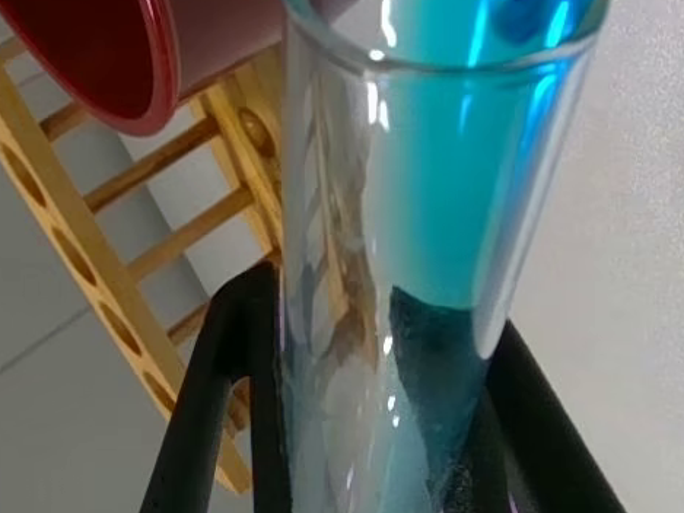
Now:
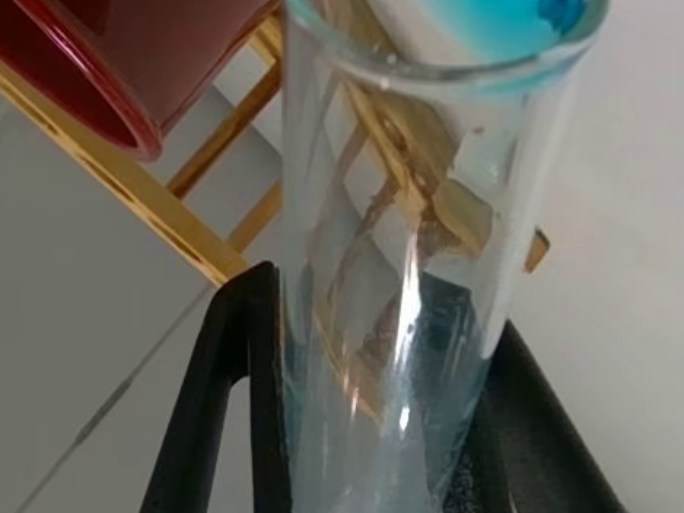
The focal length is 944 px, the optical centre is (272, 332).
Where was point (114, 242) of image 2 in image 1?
out of view
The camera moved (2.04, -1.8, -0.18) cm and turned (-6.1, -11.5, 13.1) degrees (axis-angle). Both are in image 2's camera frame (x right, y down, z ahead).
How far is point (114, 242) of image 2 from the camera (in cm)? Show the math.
Match in image 1: out of view, so can't triangulate
Depth ≈ 51.2 cm
